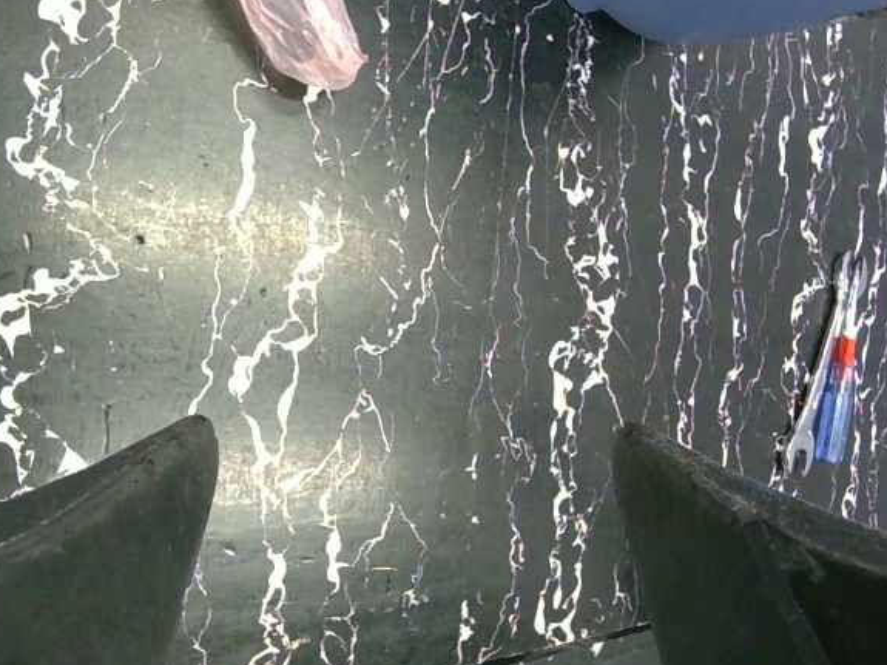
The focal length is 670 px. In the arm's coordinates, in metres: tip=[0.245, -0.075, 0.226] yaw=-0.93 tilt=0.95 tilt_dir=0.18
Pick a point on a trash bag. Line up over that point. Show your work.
Trash bag: at (292, 0)
Spot straight below the gripper: (187, 361)
Error right in the image ≈ 0.047 m
Error up in the image ≈ 0.178 m
Image right, in the arm's axes = (cos(yaw), sin(yaw)) = (cos(-0.93), sin(-0.93)) = (0.598, -0.802)
Image up, in the arm's axes = (-sin(yaw), cos(yaw)) = (0.802, 0.598)
Move = error right × image right + error up × image up = 0.047 × (0.598, -0.802) + 0.178 × (0.802, 0.598) = (0.171, 0.069) m
Goal = tip + move = (0.245, -0.075) + (0.171, 0.069) = (0.416, -0.006) m
Length of the move = √(0.171² + 0.069²) = 0.184 m
Already lined up (within 0.02 m)? 0.184 ≥ 0.02, so no
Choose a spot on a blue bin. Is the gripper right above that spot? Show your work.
Blue bin: at (677, 5)
Spot straight below the gripper: (187, 361)
Error right in the image ≈ 0.265 m
Error up in the image ≈ 0.209 m
Image right, in the arm's axes = (cos(yaw), sin(yaw)) = (cos(-0.93), sin(-0.93)) = (0.598, -0.802)
Image up, in the arm's axes = (-sin(yaw), cos(yaw)) = (0.802, 0.598)
Move = error right × image right + error up × image up = 0.265 × (0.598, -0.802) + 0.209 × (0.802, 0.598) = (0.326, -0.088) m
Goal = tip + move = (0.245, -0.075) + (0.326, -0.088) = (0.571, -0.163) m
Length of the move = √(0.326² + (-0.088)²) = 0.338 m
Lined up (within 0.02 m)? 0.338 ≥ 0.02, so no
